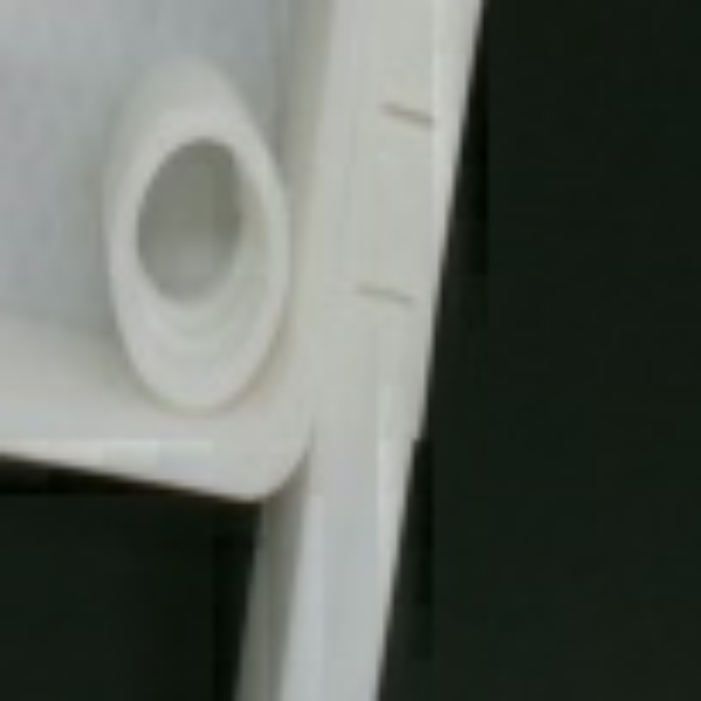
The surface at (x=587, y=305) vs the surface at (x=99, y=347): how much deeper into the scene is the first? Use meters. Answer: 0.043 m.
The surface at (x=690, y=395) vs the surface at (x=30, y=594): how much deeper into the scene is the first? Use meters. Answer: 0.038 m.
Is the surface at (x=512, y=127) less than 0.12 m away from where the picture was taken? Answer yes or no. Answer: No.
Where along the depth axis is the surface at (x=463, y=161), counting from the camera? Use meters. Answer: 0.241 m.
